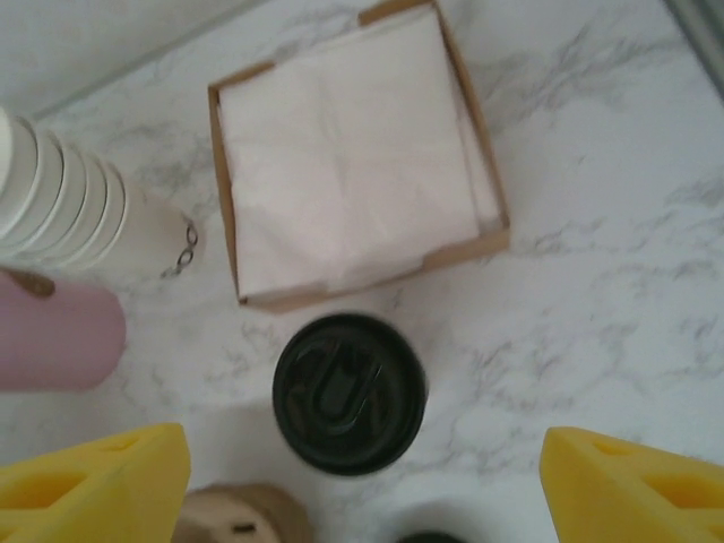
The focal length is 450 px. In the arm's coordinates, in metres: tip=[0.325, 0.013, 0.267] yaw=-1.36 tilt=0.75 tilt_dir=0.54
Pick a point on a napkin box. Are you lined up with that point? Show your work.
Napkin box: pixel (491, 242)
Spot straight below the gripper: (465, 404)
Offset right in the image ≈ 0.028 m
Offset up in the image ≈ 0.111 m
Image right, in the arm's axes = (cos(yaw), sin(yaw)) = (cos(-1.36), sin(-1.36)) = (0.209, -0.978)
Image up, in the arm's axes = (-sin(yaw), cos(yaw)) = (0.978, 0.209)
Move = offset right × image right + offset up × image up = 0.028 × (0.209, -0.978) + 0.111 × (0.978, 0.209) = (0.114, -0.004) m
Target = tip + move = (0.325, 0.013) + (0.114, -0.004) = (0.439, 0.009) m
Distance to move = √(0.114² + (-0.004)²) = 0.114 m
Lined up (within 0.02 m)? 0.114 ≥ 0.02, so no
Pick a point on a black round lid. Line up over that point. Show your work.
Black round lid: pixel (351, 387)
Spot straight below the gripper: (465, 404)
Offset right in the image ≈ -0.047 m
Offset up in the image ≈ 0.012 m
Image right, in the arm's axes = (cos(yaw), sin(yaw)) = (cos(-1.36), sin(-1.36)) = (0.209, -0.978)
Image up, in the arm's axes = (-sin(yaw), cos(yaw)) = (0.978, 0.209)
Move = offset right × image right + offset up × image up = -0.047 × (0.209, -0.978) + 0.012 × (0.978, 0.209) = (0.002, 0.048) m
Target = tip + move = (0.325, 0.013) + (0.002, 0.048) = (0.327, 0.061) m
Distance to move = √(0.002² + 0.048²) = 0.048 m
Lined up to begin with (within 0.02 m)? 0.048 ≥ 0.02, so no
